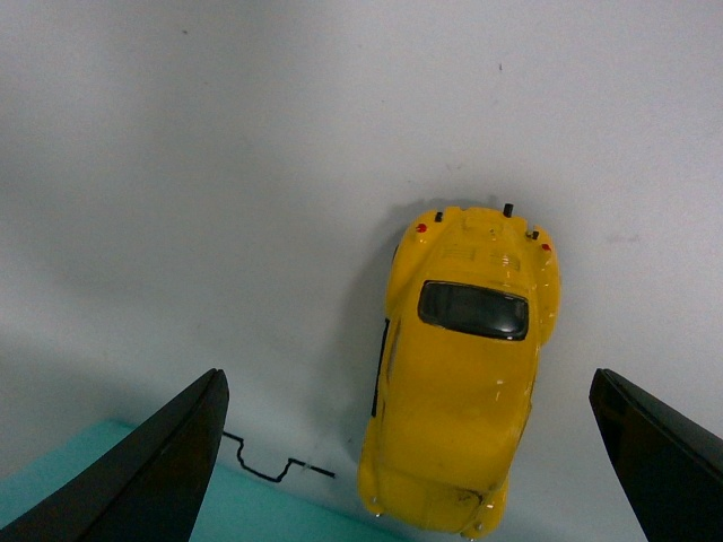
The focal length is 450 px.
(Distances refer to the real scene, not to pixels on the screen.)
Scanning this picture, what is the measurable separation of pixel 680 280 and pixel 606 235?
0.98 inches

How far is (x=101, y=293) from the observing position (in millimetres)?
169

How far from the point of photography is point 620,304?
0.130m

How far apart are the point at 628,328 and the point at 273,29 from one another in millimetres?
135

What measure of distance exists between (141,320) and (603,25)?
0.174m

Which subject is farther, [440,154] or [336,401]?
[336,401]

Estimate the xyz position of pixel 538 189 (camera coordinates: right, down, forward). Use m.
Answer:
(0.049, -0.025, 0.125)

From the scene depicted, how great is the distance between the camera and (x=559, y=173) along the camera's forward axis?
12.3cm

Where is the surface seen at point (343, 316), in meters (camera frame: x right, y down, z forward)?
(-0.006, 0.013, 0.150)

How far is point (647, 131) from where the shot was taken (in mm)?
117

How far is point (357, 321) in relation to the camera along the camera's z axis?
14.9 cm

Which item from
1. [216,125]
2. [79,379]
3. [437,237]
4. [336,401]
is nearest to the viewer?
[437,237]

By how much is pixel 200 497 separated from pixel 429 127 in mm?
107

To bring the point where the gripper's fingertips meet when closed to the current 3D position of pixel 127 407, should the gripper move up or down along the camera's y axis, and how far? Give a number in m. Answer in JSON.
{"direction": "down", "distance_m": 0.032}

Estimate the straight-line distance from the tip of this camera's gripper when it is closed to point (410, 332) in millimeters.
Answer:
11

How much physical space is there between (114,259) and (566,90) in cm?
15.7

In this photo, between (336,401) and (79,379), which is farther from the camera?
(79,379)

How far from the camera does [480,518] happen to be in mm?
125

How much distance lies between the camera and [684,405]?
13.5 cm

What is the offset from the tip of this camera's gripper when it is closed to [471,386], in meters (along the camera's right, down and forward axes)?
(0.017, 0.004, 0.002)

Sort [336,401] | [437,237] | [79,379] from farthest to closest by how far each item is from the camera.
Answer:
[79,379] > [336,401] > [437,237]

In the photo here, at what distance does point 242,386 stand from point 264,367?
0.53 inches

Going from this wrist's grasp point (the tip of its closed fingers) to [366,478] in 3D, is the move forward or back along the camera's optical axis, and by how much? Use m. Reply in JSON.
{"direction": "forward", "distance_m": 0.029}

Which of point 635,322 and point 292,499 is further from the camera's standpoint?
point 292,499

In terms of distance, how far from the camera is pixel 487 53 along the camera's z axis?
119 mm

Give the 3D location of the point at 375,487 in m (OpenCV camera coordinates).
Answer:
(0.004, 0.061, 0.130)

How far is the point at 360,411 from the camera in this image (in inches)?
6.28
